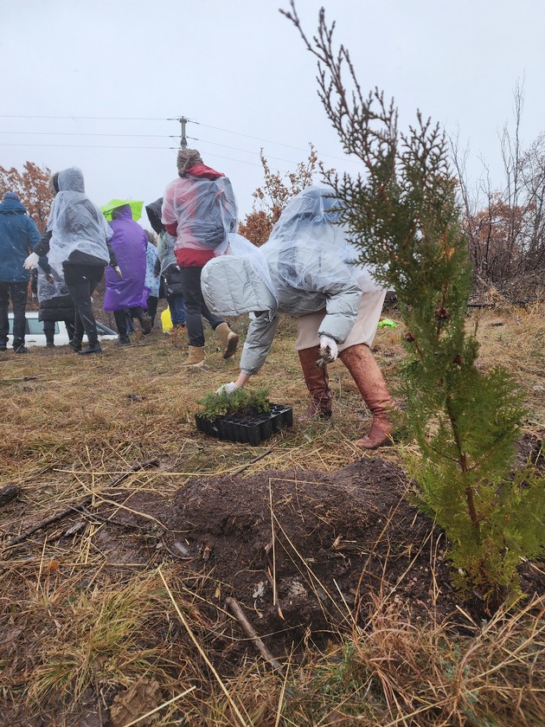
how long the black seedling tray in real life
Report lengths in cm. Digits only.
=> 39
Order the person in clear rain poncho at (310, 298) and the black trousers at (82, 297) by distance to the camera: which is closest?
=> person in clear rain poncho
Compute the real length of the brown leather boot at (370, 394). Report lengths in cm. Digits only.
=> 40
